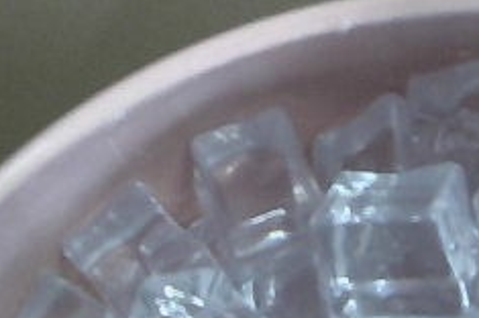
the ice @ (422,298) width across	3 cm
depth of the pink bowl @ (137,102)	12 cm
